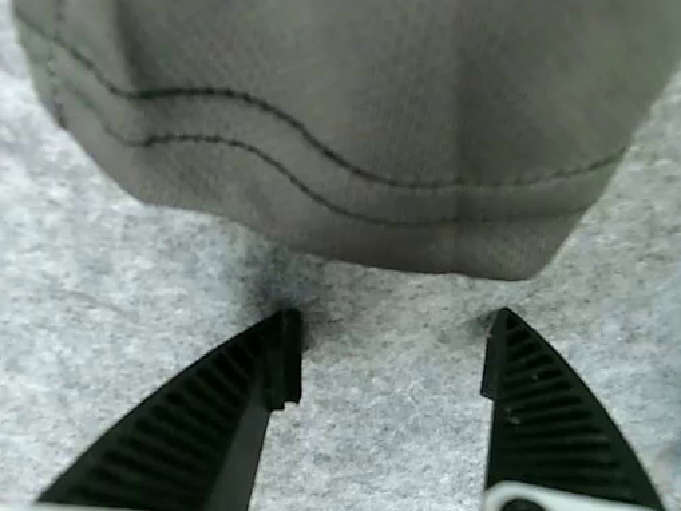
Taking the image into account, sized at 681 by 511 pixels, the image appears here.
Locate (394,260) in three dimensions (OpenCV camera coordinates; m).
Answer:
(0.007, 0.001, 0.080)

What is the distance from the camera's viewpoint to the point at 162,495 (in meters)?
0.083

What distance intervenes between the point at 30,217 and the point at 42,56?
35mm

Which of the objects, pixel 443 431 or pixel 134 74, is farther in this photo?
pixel 443 431

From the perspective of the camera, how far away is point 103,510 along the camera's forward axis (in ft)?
0.260

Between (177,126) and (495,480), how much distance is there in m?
0.063

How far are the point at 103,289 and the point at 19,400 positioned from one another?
0.036 metres

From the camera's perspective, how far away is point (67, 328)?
0.362 ft

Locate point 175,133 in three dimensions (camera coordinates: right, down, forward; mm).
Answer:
(-21, -15, 75)

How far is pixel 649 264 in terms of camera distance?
116 mm

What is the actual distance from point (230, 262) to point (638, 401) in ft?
0.329

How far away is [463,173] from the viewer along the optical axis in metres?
0.070

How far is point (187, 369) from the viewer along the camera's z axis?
10.4 cm

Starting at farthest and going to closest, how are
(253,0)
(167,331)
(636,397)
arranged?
(636,397)
(167,331)
(253,0)

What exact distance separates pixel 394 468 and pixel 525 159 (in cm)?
10.3

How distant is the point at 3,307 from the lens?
105mm

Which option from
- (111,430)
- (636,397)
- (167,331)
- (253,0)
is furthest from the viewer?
(636,397)

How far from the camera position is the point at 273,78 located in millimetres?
70

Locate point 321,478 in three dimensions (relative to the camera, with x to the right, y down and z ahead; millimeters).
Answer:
(-5, 54, 150)

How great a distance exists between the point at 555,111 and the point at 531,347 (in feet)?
0.182

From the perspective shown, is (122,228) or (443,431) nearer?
(122,228)

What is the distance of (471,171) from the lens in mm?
70

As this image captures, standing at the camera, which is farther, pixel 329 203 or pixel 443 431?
pixel 443 431
